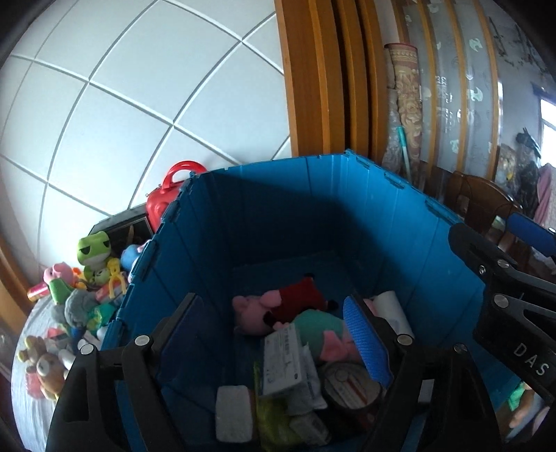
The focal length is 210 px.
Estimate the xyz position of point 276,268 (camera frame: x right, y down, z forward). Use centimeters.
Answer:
(0.7, 8.8, 60.6)

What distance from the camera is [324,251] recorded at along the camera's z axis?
2.100 ft

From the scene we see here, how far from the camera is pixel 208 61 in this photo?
54.9 centimetres

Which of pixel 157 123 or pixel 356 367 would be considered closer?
pixel 356 367

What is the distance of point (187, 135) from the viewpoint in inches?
26.32

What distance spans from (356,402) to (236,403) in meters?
0.183

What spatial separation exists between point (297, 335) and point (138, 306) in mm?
227

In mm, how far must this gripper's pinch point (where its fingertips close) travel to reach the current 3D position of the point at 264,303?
292

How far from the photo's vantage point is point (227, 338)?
15.45 inches

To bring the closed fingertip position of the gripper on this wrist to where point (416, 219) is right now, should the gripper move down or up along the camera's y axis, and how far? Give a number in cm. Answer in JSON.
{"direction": "up", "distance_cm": 6.3}

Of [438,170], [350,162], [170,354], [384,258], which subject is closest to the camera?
[170,354]

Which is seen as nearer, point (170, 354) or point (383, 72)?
point (170, 354)

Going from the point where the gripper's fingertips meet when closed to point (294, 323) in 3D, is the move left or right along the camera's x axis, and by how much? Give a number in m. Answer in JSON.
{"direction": "right", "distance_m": 0.032}

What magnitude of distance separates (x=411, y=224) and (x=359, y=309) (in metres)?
0.268

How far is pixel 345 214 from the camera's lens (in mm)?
537

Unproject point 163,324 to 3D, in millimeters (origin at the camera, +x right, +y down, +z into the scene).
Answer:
(-52, 40, 84)

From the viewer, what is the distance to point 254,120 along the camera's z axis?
74.1 centimetres

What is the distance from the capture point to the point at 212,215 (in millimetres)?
507

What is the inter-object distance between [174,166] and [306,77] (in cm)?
56.8

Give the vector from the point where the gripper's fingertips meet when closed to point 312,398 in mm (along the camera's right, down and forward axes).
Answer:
(53, 188, 102)

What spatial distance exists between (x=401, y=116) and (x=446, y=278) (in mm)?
1026

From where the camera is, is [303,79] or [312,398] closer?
[312,398]

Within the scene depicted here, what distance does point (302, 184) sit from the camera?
0.530m

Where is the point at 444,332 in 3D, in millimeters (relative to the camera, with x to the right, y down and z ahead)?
(244, 135, 210)

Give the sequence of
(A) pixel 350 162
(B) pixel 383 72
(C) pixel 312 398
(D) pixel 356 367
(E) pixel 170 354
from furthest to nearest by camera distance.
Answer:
(B) pixel 383 72 > (A) pixel 350 162 > (D) pixel 356 367 > (C) pixel 312 398 > (E) pixel 170 354

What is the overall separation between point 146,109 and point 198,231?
0.558m

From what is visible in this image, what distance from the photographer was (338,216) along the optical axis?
0.578 metres
